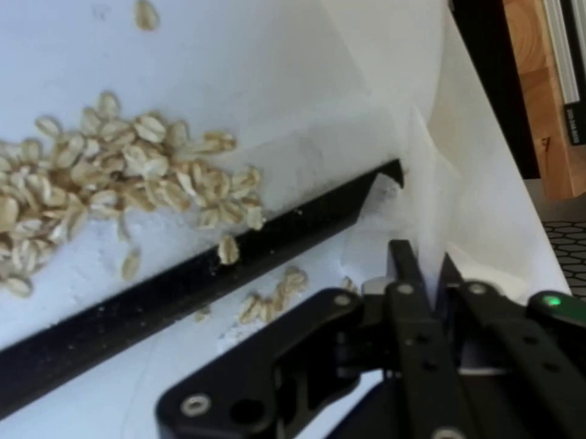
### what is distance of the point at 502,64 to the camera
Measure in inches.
15.6 in

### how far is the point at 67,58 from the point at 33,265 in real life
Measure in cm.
5.5 cm

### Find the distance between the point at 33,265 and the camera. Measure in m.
0.116 m

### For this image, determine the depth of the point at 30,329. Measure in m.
0.118 m

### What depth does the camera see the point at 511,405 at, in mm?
83 mm

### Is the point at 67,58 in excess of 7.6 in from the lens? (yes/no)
No

